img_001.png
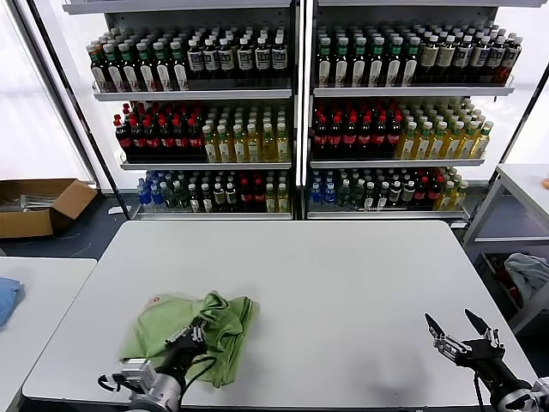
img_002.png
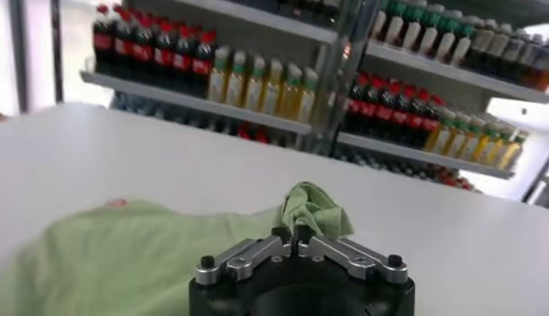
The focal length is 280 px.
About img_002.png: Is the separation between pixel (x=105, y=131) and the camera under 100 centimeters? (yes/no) yes
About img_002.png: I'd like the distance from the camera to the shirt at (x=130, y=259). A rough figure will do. approx. 27 centimeters
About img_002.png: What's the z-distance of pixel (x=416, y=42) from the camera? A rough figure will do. approx. 112 centimeters
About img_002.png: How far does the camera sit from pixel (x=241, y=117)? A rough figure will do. approx. 112 centimeters
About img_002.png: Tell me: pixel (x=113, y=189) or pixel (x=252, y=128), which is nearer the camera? pixel (x=113, y=189)
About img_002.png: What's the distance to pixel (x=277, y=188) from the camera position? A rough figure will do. approx. 47 centimeters
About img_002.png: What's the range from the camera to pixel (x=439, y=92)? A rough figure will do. approx. 148 centimeters
